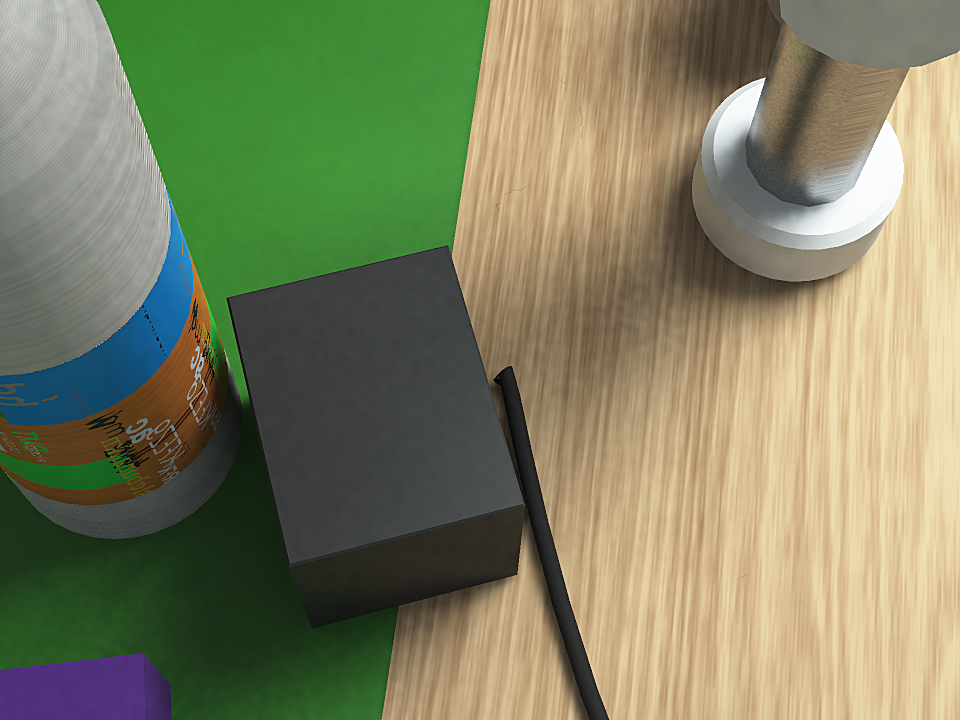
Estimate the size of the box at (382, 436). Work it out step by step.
True span ≈ 12.1 cm
Opposite edges: (343, 270), (421, 599)
Apparent span = sqrt((421 - 343)^2 + (599 - 270)^2) = 338 px
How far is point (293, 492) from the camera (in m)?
0.487
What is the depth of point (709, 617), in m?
0.556
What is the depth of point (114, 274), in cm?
40.8
